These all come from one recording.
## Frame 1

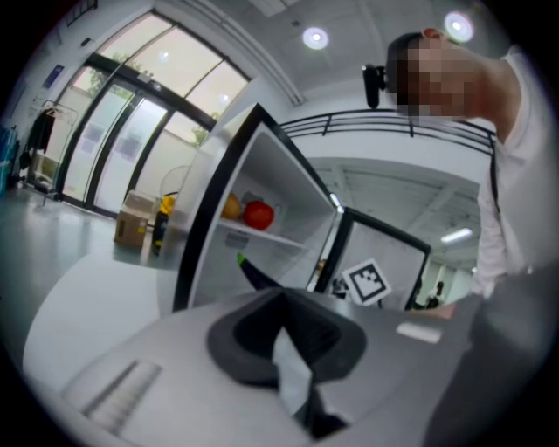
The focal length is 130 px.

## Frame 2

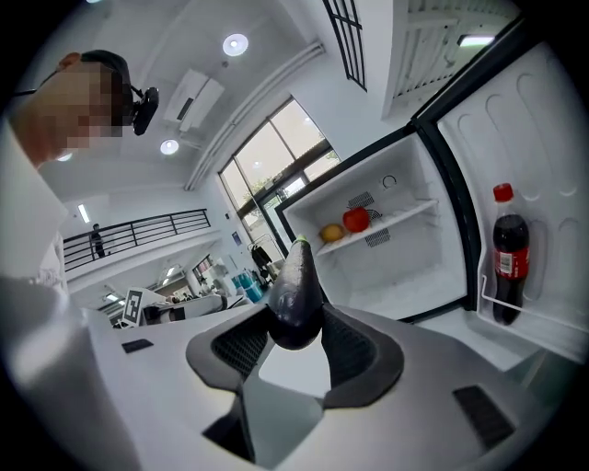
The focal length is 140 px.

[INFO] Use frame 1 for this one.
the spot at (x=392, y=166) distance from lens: 4.4 ft
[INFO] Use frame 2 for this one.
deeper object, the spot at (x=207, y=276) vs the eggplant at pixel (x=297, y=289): the spot at (x=207, y=276)
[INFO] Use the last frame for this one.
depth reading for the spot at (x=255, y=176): 12.3 ft
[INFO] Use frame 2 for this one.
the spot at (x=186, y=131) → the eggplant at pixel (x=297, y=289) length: 15.8 ft
